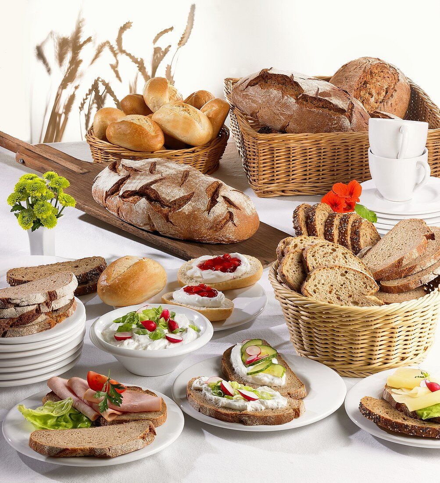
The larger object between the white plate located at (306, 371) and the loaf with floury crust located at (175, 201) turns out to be the loaf with floury crust.
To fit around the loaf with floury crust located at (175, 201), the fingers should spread 0.12 m.
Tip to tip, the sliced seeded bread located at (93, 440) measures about 0.13 m.
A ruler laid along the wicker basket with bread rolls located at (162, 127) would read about 0.27 m.
